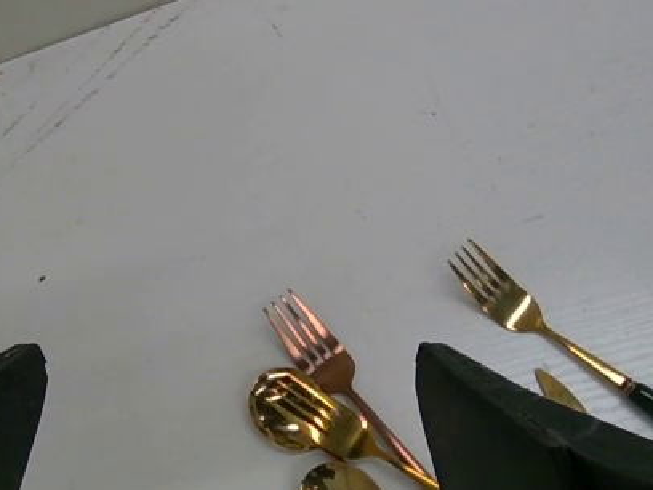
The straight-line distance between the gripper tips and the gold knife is 23.4 centimetres.
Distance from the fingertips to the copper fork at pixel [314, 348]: 20.5 centimetres.
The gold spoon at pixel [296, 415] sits 32.9 centimetres from the camera.
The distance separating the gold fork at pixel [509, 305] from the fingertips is 23.6 centimetres.
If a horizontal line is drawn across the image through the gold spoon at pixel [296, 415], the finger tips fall above it.
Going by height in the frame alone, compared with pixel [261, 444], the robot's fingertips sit higher.
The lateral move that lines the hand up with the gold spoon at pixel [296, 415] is 3.1 centimetres right.
